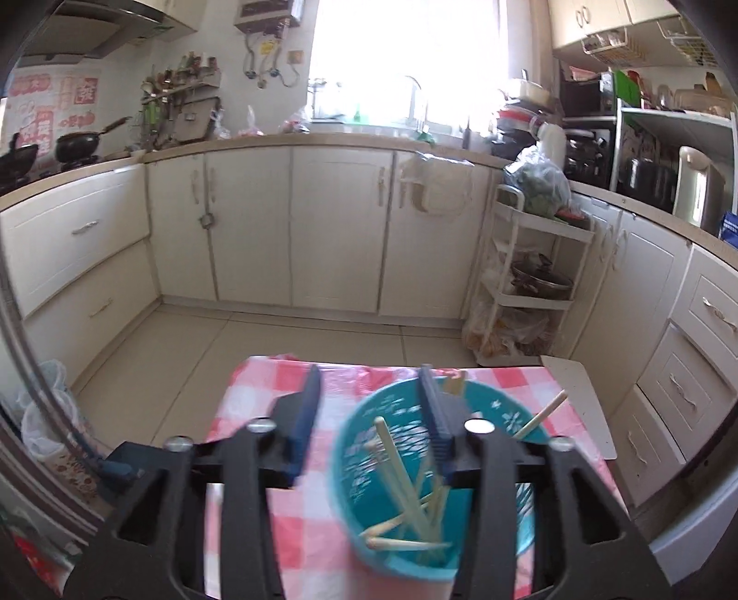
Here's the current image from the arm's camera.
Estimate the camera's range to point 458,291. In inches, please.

44.6

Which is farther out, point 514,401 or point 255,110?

point 255,110

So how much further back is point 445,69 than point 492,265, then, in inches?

9.0

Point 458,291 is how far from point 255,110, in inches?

55.1

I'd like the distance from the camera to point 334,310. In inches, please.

47.3

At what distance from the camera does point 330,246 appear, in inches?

41.7

